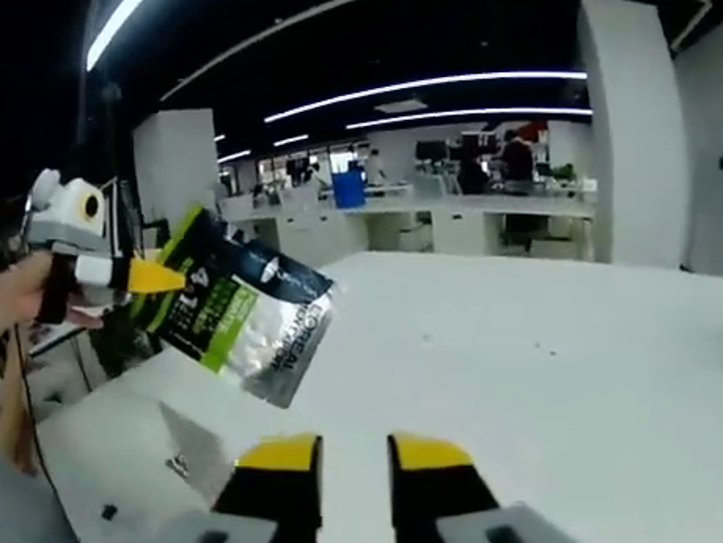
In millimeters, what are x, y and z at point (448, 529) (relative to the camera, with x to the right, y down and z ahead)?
(20, 57, 55)

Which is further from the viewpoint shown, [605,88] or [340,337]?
[605,88]

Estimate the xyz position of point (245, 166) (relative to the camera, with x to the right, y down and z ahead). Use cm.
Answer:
(-196.7, -182.2, 521.6)

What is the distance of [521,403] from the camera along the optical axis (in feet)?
1.187

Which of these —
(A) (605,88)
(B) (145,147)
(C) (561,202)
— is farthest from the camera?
(B) (145,147)

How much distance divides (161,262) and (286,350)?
0.133m

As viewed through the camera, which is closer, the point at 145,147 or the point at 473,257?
the point at 473,257

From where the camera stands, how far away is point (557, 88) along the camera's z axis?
13.016 feet

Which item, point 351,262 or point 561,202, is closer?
point 351,262

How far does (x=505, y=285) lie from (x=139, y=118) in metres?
5.127

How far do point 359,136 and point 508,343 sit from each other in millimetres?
5350

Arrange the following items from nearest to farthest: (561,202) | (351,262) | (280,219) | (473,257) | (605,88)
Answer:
(473,257), (351,262), (605,88), (561,202), (280,219)

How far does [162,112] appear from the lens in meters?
3.562

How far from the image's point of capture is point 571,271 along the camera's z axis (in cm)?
80.0

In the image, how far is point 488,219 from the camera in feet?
7.541

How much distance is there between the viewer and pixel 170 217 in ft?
12.492

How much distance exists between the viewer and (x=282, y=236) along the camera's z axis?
309.5 cm

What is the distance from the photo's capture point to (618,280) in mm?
691

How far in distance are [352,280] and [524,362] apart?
0.564 meters

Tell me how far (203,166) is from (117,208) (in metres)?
4.203

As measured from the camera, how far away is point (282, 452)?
8.8cm

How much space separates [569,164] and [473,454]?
5.570 meters

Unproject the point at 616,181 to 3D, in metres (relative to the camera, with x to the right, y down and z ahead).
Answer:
(1.877, -0.684, 1.826)
